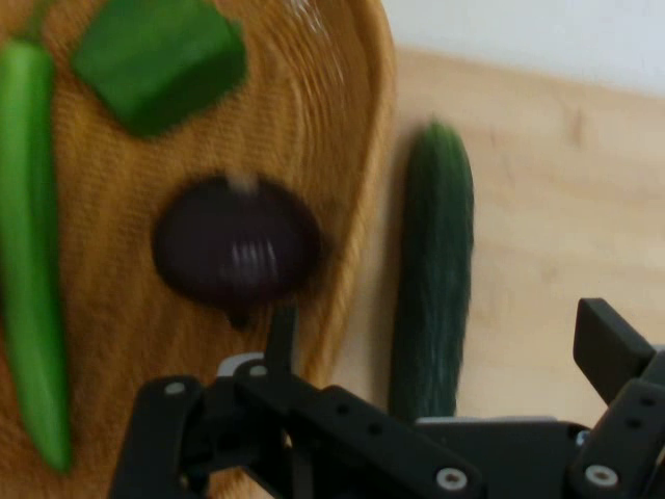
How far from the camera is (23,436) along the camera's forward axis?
1.091 ft

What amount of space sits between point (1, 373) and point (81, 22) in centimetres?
20.5

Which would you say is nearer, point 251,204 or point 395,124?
point 251,204

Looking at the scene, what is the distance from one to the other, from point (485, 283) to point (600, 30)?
179 mm

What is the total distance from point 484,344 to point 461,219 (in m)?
0.074

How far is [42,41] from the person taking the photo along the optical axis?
371mm

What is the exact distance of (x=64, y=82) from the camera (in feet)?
1.208

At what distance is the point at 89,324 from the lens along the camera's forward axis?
345mm

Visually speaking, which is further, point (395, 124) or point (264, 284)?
point (395, 124)

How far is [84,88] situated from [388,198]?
18.7 centimetres

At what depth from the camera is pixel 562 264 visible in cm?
36.7

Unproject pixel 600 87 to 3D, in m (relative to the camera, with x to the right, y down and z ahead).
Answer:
(0.164, -0.099, 0.390)

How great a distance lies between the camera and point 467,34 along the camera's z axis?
15.51 inches

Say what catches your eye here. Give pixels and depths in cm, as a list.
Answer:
- onion (237,250): 27.7 cm
- cucumber (433,270): 33.0 cm

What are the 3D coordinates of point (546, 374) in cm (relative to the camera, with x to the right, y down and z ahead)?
(11.9, 7.1, 35.5)

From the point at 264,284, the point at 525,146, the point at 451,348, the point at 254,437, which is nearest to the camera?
the point at 254,437

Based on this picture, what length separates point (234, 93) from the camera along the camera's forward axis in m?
0.368

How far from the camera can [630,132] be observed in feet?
1.263
